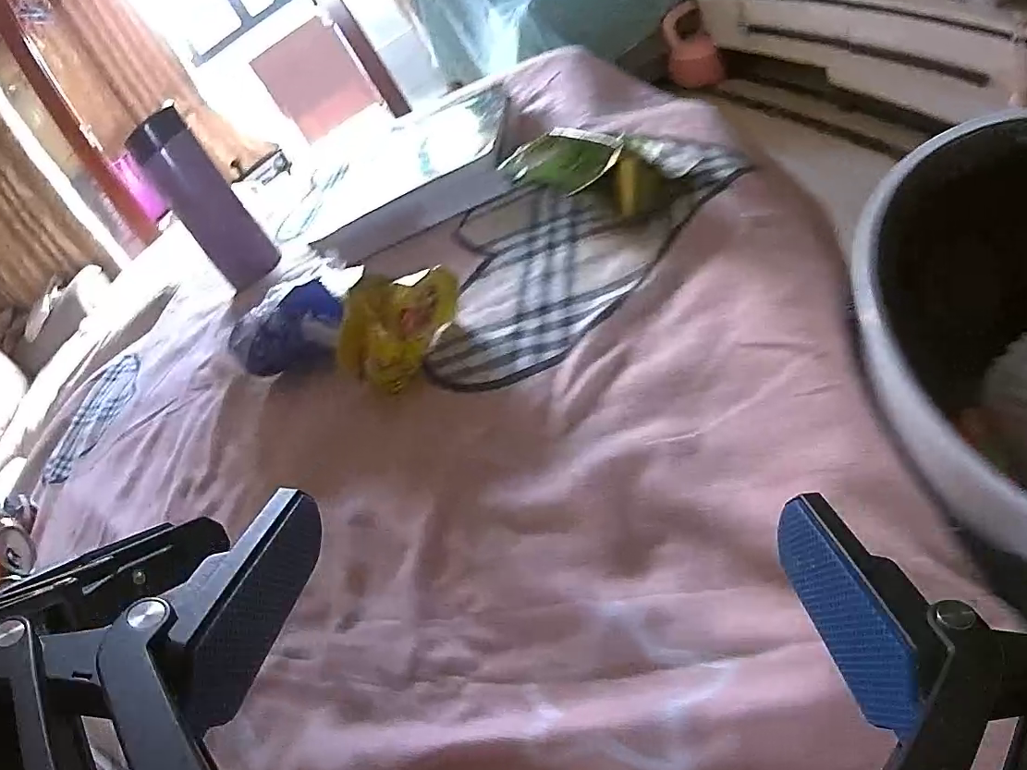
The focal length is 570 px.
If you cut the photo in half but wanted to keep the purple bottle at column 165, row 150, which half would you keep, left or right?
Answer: Left
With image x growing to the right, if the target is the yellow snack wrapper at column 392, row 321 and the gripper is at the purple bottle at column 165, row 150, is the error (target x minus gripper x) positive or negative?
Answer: Positive
